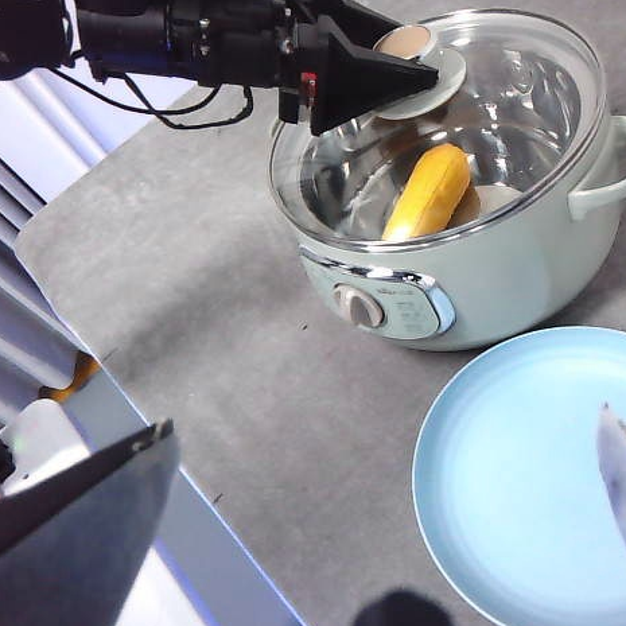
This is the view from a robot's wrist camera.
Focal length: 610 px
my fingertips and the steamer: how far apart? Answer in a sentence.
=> The straight-line distance between the gripper tips and the steamer is 10.6 inches.
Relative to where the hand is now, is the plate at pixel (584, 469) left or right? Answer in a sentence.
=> For alignment with the plate, the direction of travel is right.
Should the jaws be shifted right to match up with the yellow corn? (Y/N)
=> Y
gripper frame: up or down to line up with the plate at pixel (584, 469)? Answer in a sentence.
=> In the gripper frame, the vertical direction toward the plate at pixel (584, 469) is down.
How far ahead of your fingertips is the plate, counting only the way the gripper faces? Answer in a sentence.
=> Ignoring sideways offset, the plate is ahead of the fingertips along the approach axis by 8.3 inches.
